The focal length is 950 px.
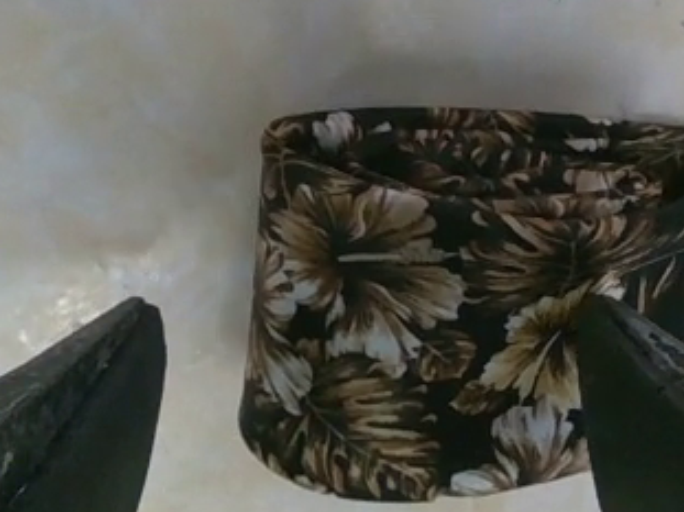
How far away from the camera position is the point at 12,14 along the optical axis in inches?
5.65

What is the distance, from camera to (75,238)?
0.533ft

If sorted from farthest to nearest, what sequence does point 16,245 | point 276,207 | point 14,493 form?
point 16,245 → point 276,207 → point 14,493

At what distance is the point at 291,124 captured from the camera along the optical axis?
5.76 inches

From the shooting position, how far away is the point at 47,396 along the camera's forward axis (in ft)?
0.337

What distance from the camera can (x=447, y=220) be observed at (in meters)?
0.132

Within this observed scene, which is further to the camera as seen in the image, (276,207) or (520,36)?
(520,36)

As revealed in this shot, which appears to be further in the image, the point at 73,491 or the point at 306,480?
the point at 306,480

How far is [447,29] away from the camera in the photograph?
161 mm

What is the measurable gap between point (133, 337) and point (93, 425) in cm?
1.9

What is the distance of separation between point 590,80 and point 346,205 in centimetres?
6.4

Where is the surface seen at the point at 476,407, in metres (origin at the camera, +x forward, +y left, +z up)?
(0.144, -0.020, -0.023)

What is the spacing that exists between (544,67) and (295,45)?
4.6cm

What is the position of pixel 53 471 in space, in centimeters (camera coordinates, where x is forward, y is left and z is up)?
(10.3, 3.0, -2.2)

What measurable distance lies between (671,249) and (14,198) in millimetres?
106

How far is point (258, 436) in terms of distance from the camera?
0.152 metres

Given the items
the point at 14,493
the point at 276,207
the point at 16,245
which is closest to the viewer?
the point at 14,493

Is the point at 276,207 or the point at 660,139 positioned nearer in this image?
the point at 276,207

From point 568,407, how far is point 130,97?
3.36 inches

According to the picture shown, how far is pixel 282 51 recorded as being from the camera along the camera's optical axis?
156 millimetres

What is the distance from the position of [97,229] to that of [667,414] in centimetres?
9.9

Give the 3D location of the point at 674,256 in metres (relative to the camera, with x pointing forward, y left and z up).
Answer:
(0.149, -0.053, 0.000)

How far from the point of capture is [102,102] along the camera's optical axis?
15.3 centimetres
